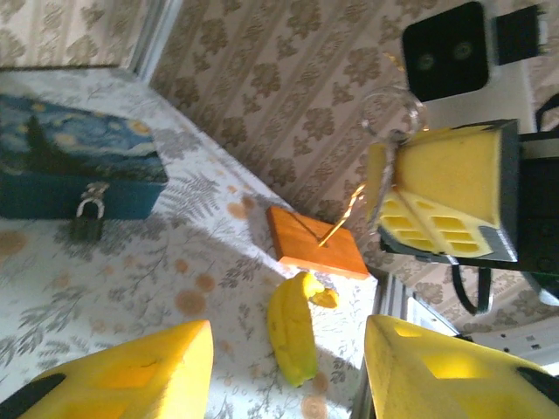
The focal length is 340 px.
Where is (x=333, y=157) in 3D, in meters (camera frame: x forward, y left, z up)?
(0.707, -0.105, 0.109)

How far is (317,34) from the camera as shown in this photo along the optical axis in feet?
2.058

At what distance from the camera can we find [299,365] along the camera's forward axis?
0.411m

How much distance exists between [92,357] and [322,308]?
0.513 m

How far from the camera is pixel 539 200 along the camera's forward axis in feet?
0.488

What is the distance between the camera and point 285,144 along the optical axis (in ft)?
2.405

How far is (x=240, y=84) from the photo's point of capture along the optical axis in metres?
0.717

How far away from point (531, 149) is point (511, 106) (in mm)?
28

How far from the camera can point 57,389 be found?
0.060 m

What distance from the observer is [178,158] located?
2.008 feet

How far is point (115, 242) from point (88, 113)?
0.174 metres

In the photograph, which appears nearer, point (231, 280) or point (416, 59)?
point (416, 59)

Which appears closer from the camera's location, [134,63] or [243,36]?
[243,36]

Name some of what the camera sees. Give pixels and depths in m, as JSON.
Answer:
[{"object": "blue tin", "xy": [79, 166], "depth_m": 0.373}, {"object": "padlock", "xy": [86, 225], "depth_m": 0.389}]

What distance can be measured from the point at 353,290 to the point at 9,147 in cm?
55.1

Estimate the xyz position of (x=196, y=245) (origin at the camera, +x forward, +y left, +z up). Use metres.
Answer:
(0.494, 0.126, -0.052)

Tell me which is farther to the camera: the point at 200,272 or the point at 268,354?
the point at 200,272

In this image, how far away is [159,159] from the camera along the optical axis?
1.505 feet
